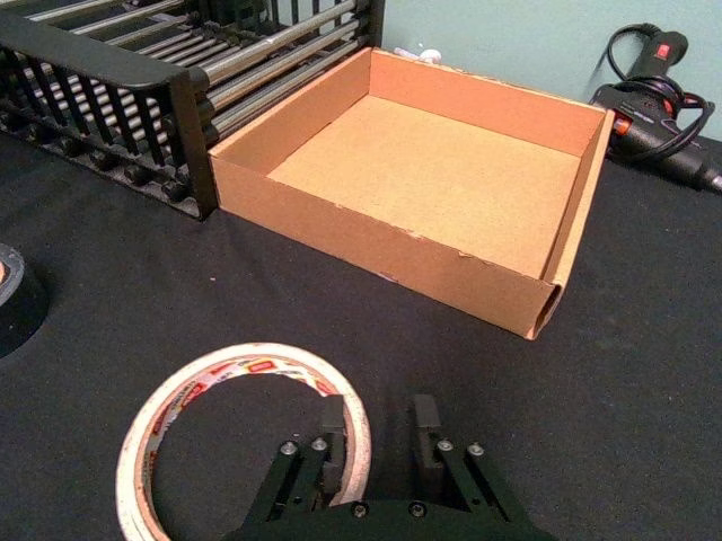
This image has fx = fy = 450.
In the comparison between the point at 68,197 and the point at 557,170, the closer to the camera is the point at 68,197.
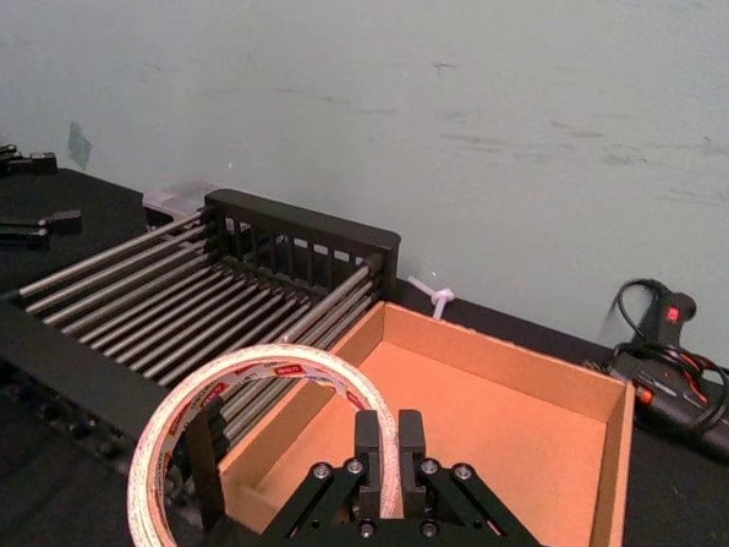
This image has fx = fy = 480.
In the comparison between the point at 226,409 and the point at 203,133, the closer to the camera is the point at 226,409.
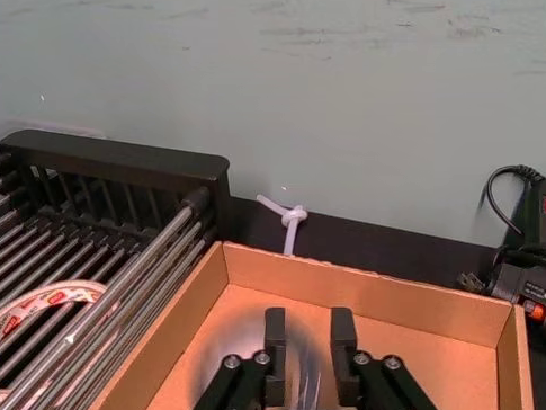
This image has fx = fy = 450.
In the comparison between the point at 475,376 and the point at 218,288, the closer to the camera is the point at 475,376.
